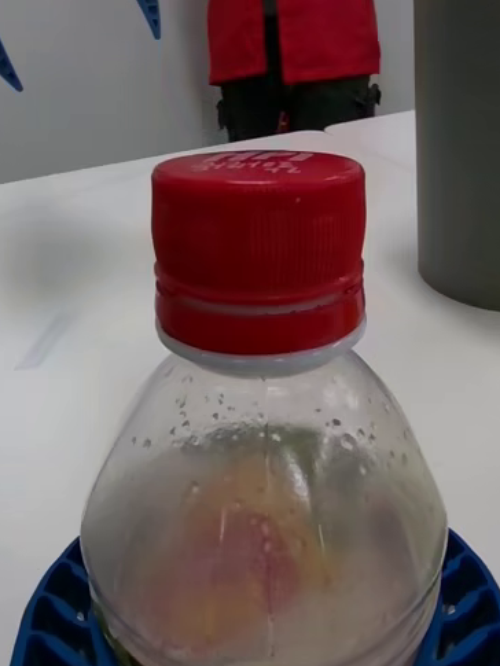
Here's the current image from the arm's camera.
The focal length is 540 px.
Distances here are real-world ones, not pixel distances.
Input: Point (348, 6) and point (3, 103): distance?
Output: About 764 mm.
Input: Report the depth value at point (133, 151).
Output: About 1328 mm.
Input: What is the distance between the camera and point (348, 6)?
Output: About 1156 mm.
